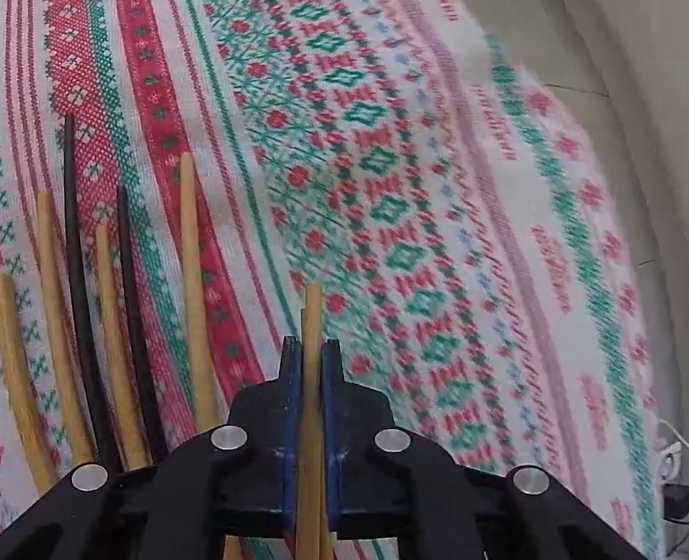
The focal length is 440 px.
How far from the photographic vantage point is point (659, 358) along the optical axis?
577 millimetres

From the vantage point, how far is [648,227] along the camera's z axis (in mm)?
616

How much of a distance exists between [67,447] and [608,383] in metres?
0.22

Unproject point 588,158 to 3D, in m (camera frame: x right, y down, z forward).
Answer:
(0.133, -0.062, 0.207)

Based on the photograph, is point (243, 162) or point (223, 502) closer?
point (223, 502)

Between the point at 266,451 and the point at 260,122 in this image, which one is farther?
the point at 260,122

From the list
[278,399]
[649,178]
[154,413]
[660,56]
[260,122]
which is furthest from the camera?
[649,178]

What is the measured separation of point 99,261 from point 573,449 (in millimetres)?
200

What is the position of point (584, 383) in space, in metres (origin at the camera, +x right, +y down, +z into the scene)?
(0.109, 0.049, 0.177)

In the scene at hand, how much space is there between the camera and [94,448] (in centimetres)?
11.3

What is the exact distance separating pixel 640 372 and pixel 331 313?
171mm

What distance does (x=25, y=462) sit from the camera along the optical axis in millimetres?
105

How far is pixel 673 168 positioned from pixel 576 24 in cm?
32.9

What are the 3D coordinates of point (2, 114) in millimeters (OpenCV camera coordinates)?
(-117, -55, 111)

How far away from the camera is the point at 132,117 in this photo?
12.8cm

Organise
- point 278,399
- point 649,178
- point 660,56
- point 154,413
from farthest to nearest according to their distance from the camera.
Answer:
point 649,178, point 660,56, point 154,413, point 278,399

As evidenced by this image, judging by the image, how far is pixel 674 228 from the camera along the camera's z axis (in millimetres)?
558

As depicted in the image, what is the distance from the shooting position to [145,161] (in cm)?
12.8

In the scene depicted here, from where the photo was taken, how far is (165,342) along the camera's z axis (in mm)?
126

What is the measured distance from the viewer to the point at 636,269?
583 mm

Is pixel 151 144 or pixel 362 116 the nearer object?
pixel 151 144

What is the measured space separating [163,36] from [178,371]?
118 millimetres

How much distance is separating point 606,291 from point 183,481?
202 mm
